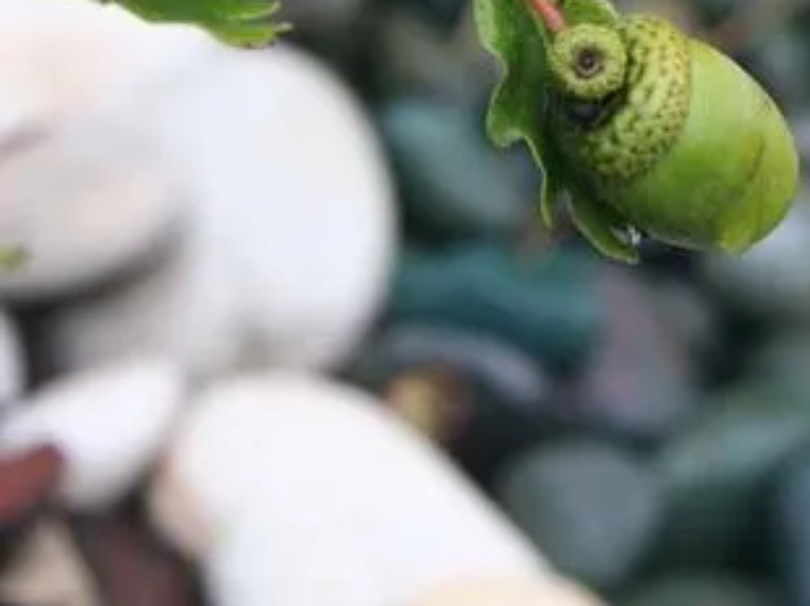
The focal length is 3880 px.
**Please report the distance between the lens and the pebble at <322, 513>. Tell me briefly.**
Depth: 0.645 meters.

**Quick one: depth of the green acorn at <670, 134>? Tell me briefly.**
It's roughly 0.310 meters from the lens.

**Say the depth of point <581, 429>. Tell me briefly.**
About 0.743 meters from the camera.

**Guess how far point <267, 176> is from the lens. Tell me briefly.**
The camera is 0.720 meters from point <267, 176>.

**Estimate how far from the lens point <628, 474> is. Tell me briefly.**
That's 0.726 meters.

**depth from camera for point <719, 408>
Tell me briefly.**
Maybe 0.746 meters.

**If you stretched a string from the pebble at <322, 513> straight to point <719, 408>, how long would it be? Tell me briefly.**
Roughly 0.124 meters.

